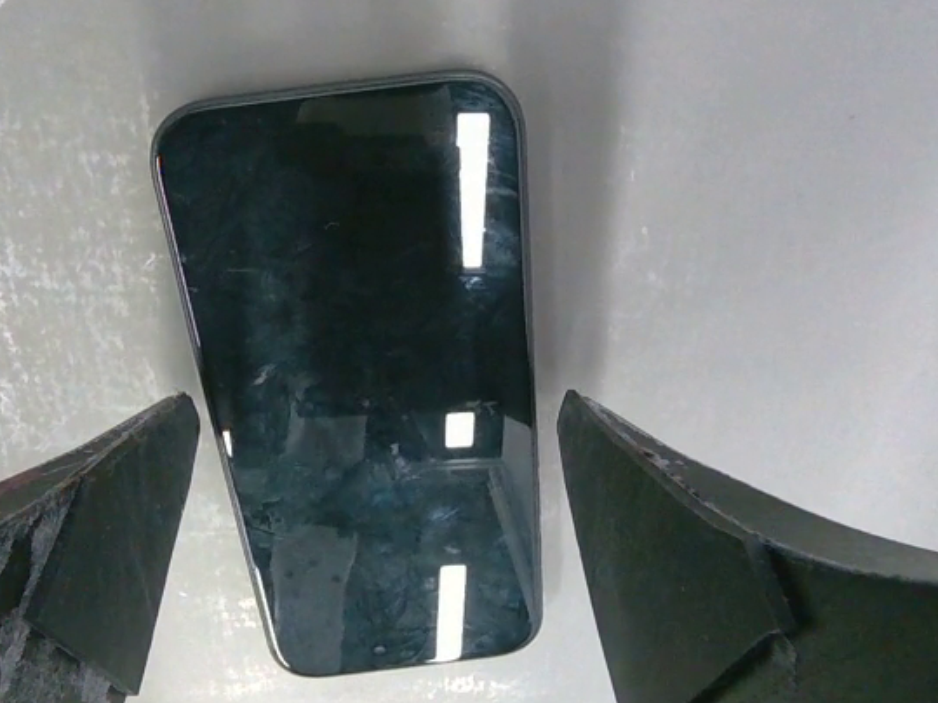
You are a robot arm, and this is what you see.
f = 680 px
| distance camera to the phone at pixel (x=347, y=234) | 13.6 centimeters |
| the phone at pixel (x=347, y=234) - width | 7.1 centimeters |
